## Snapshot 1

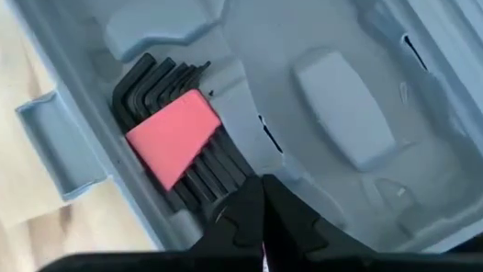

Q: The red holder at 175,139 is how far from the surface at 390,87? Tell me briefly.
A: Best guess: 0.088 m.
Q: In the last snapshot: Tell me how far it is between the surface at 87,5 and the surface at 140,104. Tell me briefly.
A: Best guess: 0.053 m.
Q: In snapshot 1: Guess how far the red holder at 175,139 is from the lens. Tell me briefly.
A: Close to 0.116 m.
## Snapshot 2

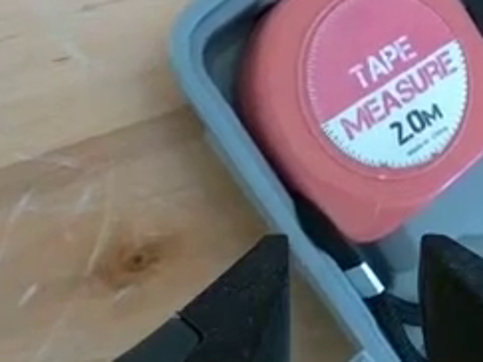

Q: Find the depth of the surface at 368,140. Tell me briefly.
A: I'd estimate 0.143 m.
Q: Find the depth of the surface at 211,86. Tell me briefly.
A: Depth: 0.141 m.
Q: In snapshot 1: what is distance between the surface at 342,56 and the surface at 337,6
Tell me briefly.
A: approx 0.022 m
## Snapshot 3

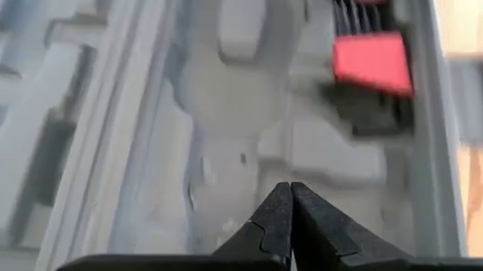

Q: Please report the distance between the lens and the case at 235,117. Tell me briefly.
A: 0.144 m or so.
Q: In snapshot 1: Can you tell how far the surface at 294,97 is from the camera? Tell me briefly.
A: The surface at 294,97 sits about 0.123 m away.
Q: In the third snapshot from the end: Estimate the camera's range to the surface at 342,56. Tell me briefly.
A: The camera is 0.119 m from the surface at 342,56.
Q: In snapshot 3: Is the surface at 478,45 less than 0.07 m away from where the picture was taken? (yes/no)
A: no
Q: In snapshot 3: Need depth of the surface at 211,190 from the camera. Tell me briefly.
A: Roughly 0.129 m from the viewpoint.
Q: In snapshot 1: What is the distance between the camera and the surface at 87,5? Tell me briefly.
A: It's 0.131 m away.
